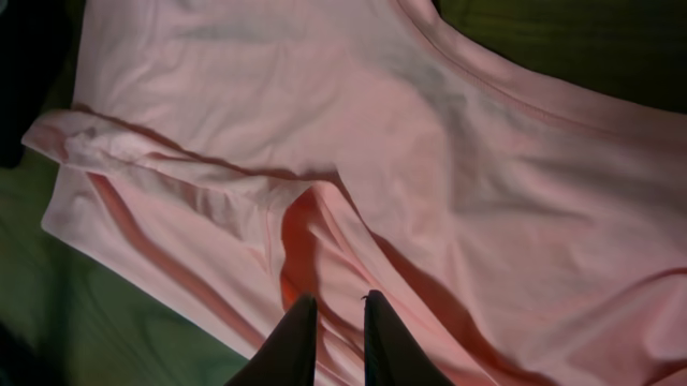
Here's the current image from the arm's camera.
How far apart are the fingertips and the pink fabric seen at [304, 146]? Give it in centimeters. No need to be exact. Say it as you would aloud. Seventeen centimetres.
